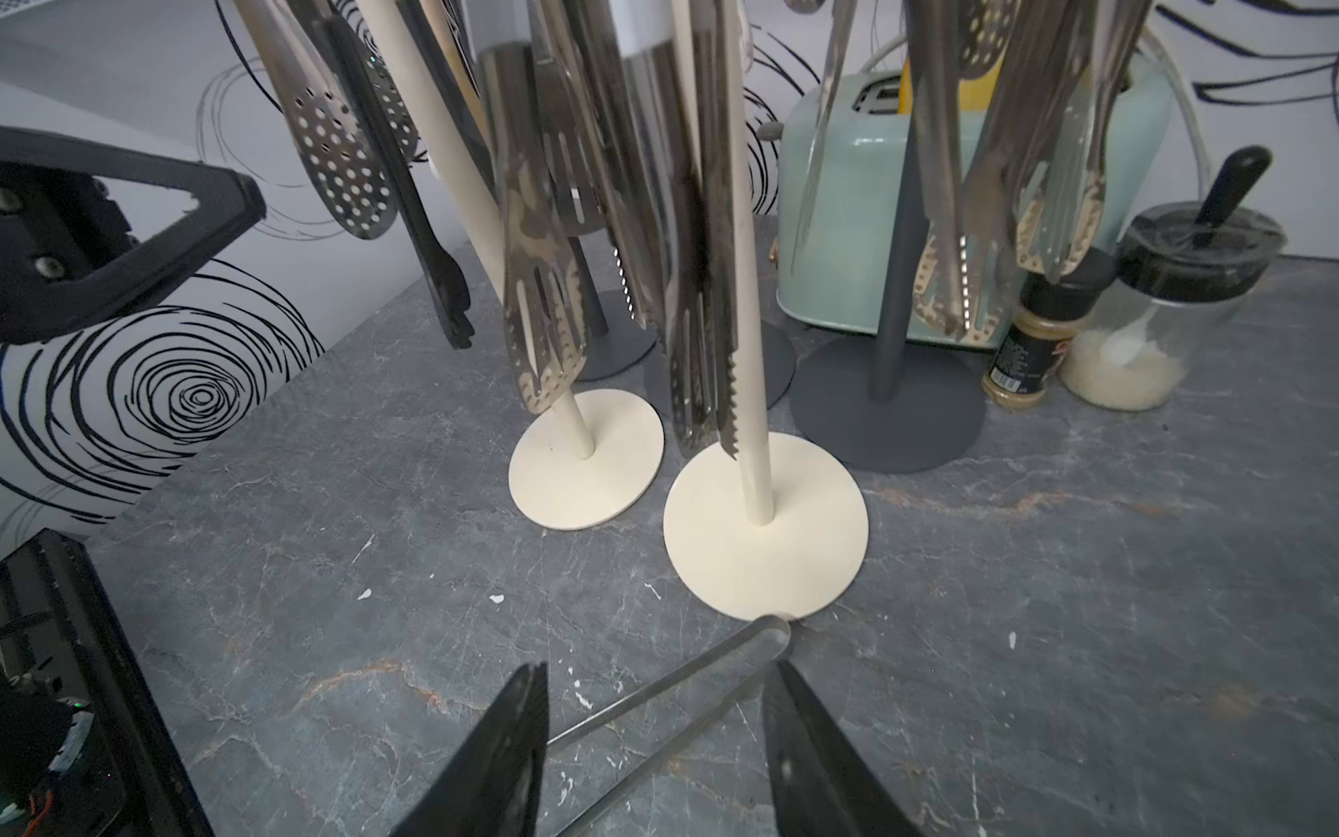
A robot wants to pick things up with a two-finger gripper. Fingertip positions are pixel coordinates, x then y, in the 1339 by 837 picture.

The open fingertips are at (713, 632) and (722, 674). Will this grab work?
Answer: Yes

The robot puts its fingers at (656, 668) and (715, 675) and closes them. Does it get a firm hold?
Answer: No

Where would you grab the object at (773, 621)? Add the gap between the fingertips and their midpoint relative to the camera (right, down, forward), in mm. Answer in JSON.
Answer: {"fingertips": [[718, 628], [728, 671]], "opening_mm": 24, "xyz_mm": [41, 131, 283]}

